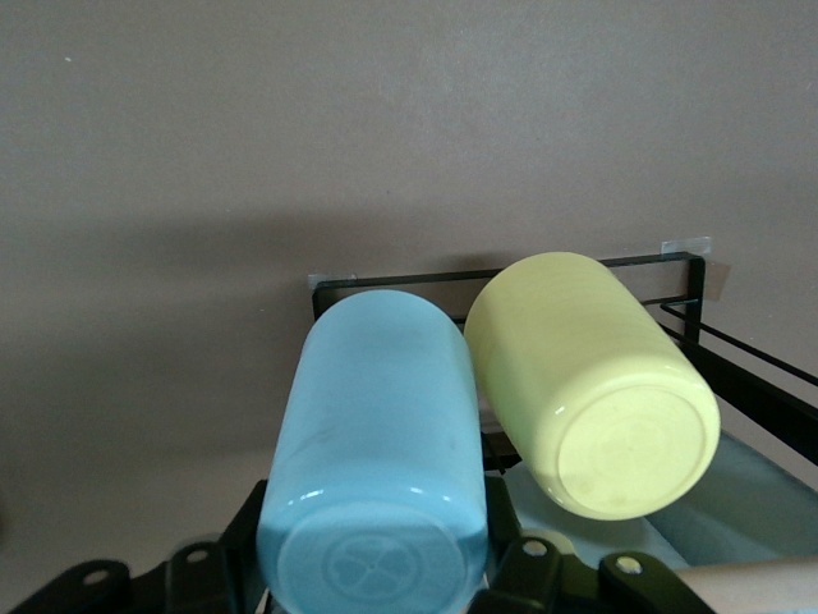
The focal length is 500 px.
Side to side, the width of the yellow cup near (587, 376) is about 6 cm.
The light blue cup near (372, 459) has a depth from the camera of 12 cm.
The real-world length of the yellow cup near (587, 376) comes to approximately 10 cm.
